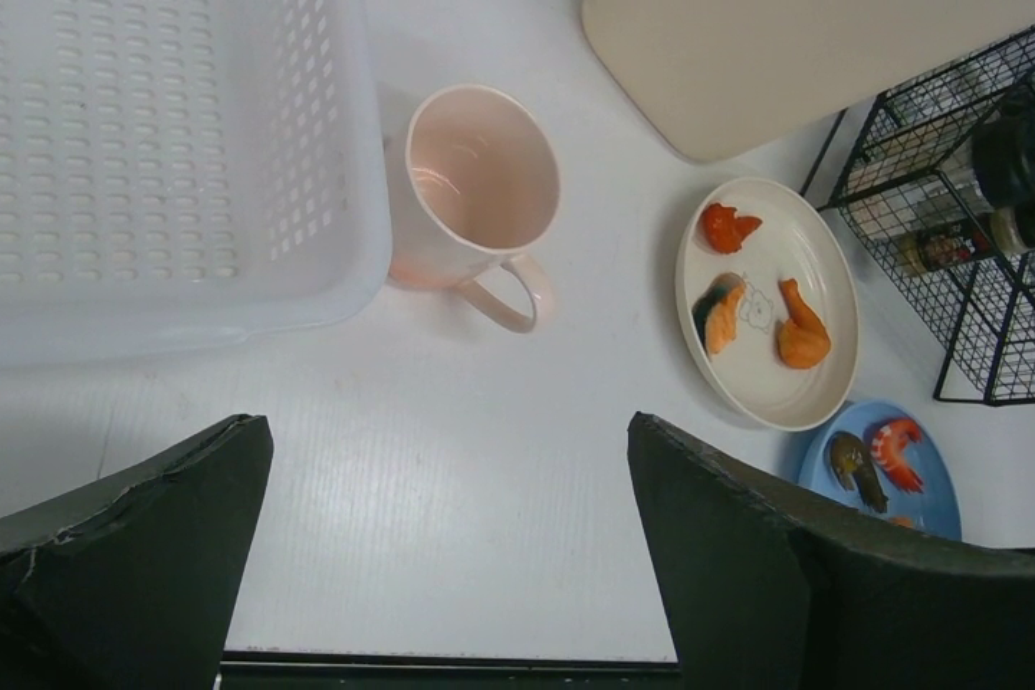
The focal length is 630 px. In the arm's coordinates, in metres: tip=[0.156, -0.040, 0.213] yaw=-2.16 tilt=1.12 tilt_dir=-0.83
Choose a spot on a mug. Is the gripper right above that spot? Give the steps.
Mug: pixel (472, 168)
Going straight down, the gripper lands at: (285, 449)
Error right in the image ≈ 0.091 m
Error up in the image ≈ 0.159 m
Image right, in the arm's axes = (cos(yaw), sin(yaw)) = (cos(-2.16), sin(-2.16)) = (-0.556, -0.831)
Image up, in the arm's axes = (-sin(yaw), cos(yaw)) = (0.831, -0.556)
Move = error right × image right + error up × image up = 0.091 × (-0.556, -0.831) + 0.159 × (0.831, -0.556) = (0.082, -0.164) m
New position = tip + move = (0.156, -0.040) + (0.082, -0.164) = (0.238, -0.204) m
Length of the move = √(0.082² + (-0.164)²) = 0.183 m
Lined up (within 0.02 m)? 0.183 ≥ 0.02, so no
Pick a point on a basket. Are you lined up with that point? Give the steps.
Basket: pixel (111, 200)
Going straight down, the gripper lands at: (285, 449)
Error right in the image ≈ -0.090 m
Error up in the image ≈ 0.119 m
Image right, in the arm's axes = (cos(yaw), sin(yaw)) = (cos(-2.16), sin(-2.16)) = (-0.556, -0.831)
Image up, in the arm's axes = (-sin(yaw), cos(yaw)) = (0.831, -0.556)
Move = error right × image right + error up × image up = -0.090 × (-0.556, -0.831) + 0.119 × (0.831, -0.556) = (0.149, 0.009) m
New position = tip + move = (0.156, -0.040) + (0.149, 0.009) = (0.305, -0.031) m
Length of the move = √(0.149² + 0.009²) = 0.149 m
Lined up (within 0.02 m)? 0.149 ≥ 0.02, so no
